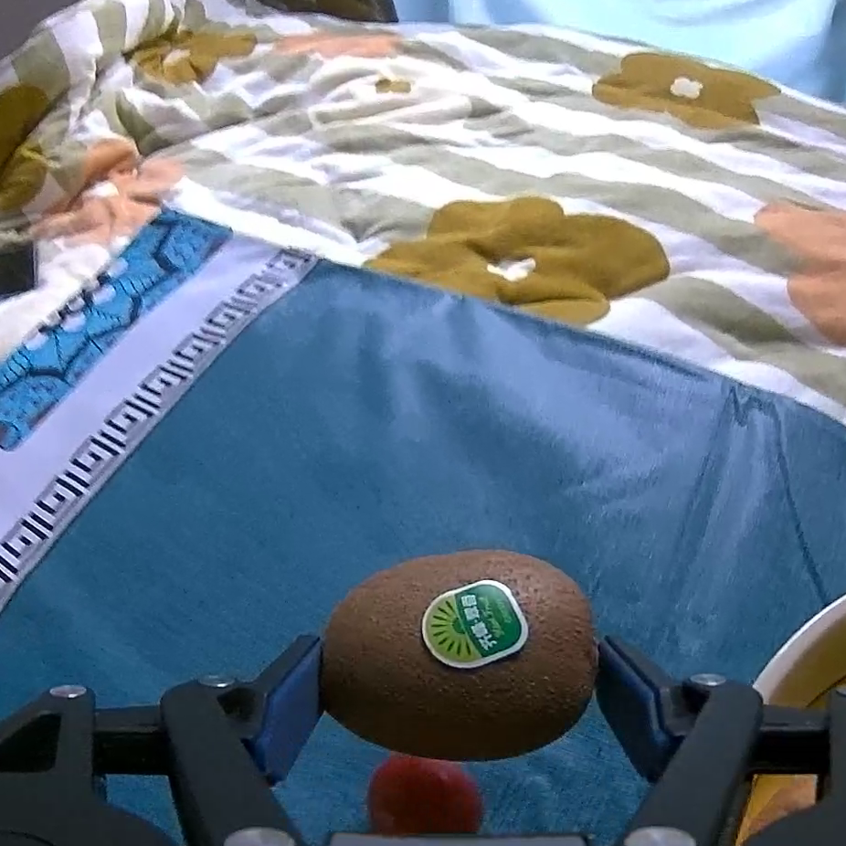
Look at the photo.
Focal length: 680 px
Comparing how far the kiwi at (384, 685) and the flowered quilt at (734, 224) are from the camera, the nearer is the kiwi.
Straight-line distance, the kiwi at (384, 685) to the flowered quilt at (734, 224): 713 mm.
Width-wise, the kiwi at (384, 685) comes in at 53 mm.
